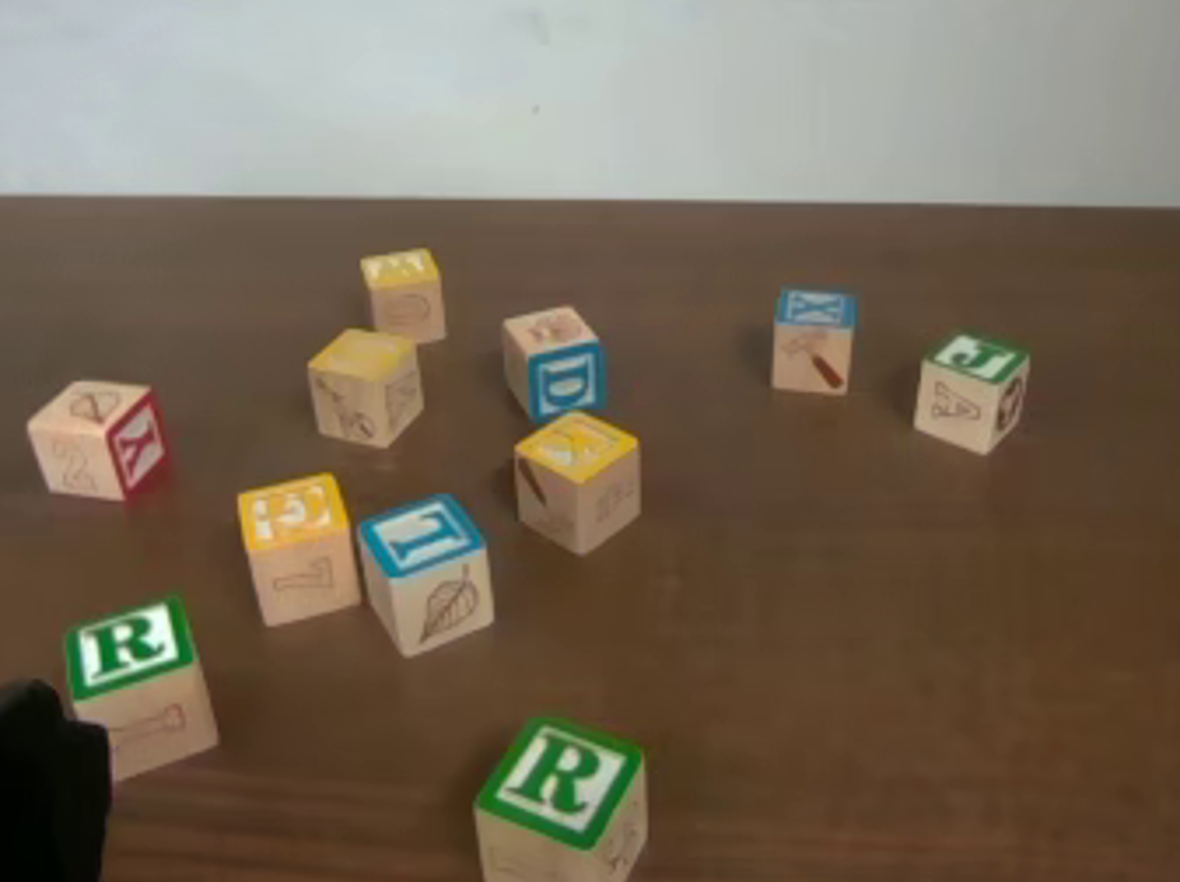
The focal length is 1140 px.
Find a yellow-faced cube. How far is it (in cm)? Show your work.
Location: (575, 456)
Endpoints: (577, 414), (577, 551)
Span in pixels = 551 - 414 = 137 px
Physical span: about 4.5 cm
Distance from the camera = focal length * physical span / span in pixels = 1140 * 4.5 / 137 = 37.4 cm
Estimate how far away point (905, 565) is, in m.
0.367
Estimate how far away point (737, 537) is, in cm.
38.1
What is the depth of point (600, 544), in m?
0.379
